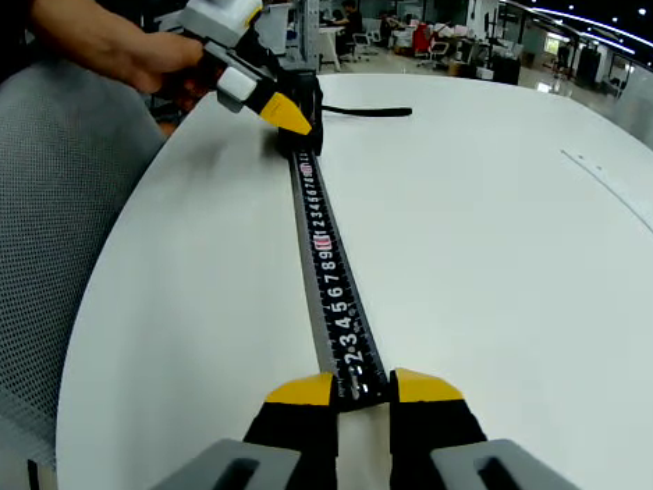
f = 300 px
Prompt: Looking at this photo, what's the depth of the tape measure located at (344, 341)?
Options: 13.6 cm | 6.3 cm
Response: 13.6 cm

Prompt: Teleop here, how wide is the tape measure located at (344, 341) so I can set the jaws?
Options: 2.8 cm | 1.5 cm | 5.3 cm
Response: 2.8 cm

